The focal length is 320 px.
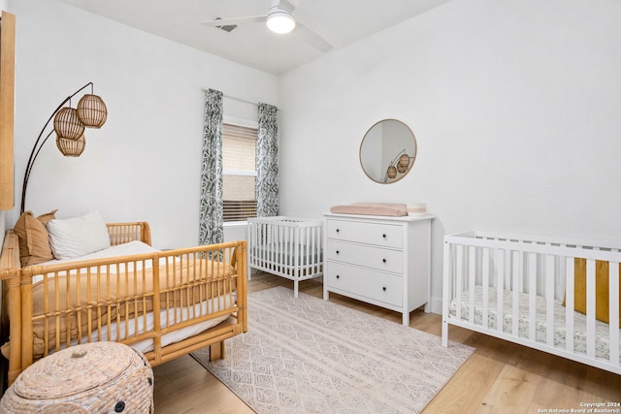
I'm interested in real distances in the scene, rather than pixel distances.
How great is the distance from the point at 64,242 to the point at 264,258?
185cm

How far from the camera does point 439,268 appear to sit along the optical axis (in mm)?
2916

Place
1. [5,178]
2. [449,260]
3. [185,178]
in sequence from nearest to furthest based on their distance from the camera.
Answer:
[5,178] → [449,260] → [185,178]

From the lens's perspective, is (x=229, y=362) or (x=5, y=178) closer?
(x=5, y=178)

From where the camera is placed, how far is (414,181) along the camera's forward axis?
3.06 meters

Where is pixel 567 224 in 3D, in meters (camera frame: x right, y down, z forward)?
(1.81, 0.12, 2.24)

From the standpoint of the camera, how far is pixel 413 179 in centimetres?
307

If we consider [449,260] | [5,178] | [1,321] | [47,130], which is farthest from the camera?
[47,130]

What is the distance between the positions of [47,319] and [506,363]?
2.50 meters

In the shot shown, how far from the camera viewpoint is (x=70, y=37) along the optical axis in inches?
113

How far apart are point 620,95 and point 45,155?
4357 mm

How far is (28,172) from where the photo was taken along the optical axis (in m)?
2.56

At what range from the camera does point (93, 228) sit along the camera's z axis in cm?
267

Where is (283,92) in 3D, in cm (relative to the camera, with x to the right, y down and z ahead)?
(-37, -160, 444)

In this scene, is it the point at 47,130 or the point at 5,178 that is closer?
the point at 5,178

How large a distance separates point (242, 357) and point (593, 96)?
9.57 ft

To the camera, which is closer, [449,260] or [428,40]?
[449,260]

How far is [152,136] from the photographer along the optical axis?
11.1 ft

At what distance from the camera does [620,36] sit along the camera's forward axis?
2.04m

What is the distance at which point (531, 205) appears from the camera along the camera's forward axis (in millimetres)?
2383

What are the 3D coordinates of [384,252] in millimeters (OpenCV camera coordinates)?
(639, 392, 2732)

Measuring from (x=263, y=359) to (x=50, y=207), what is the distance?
91.0 inches

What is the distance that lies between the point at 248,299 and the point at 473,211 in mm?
2281
